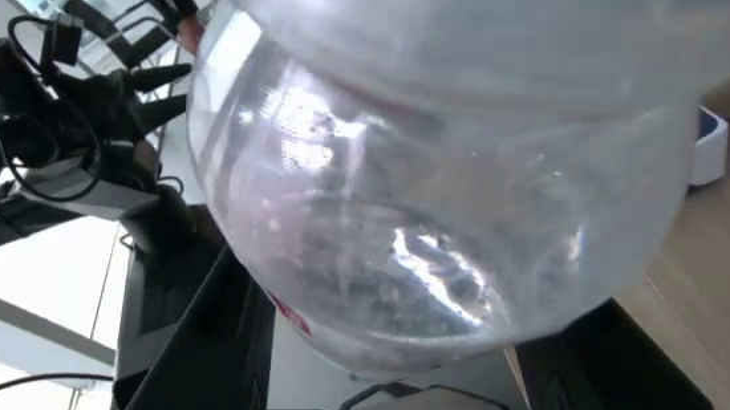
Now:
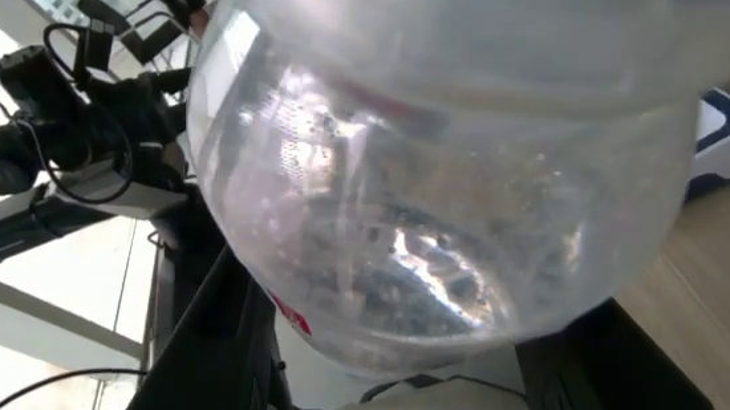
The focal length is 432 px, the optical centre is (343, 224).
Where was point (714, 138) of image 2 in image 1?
hidden
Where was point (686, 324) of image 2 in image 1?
[657, 331]
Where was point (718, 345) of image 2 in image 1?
[688, 353]
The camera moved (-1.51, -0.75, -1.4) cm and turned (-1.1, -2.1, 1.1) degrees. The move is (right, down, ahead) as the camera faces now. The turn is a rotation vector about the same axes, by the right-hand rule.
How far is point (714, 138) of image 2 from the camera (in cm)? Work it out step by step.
Match in image 1: hidden, so can't triangulate
Estimated depth ≈ 35.9 cm
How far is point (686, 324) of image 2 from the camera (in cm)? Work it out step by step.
Match in image 1: (657, 331)
Lens distortion: small
Without the rotation = (657, 331) rotated by (1.1, 2.1, -1.1) degrees = (682, 319)
Disparity in y = 319 - 324 = -5 px, too small to triangulate
Estimated depth ≈ 35.8 cm
